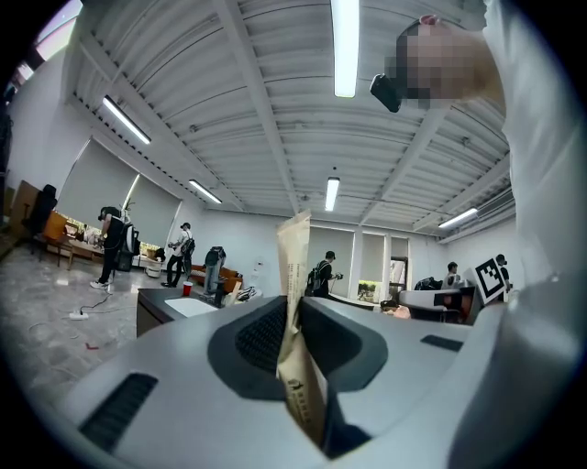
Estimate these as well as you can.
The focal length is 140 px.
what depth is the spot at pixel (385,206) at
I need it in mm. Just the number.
3078
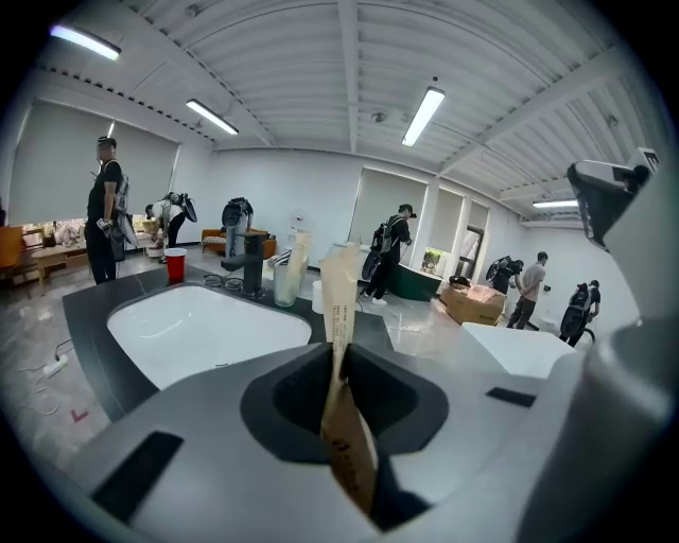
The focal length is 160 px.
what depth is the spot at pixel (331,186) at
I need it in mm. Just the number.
3293
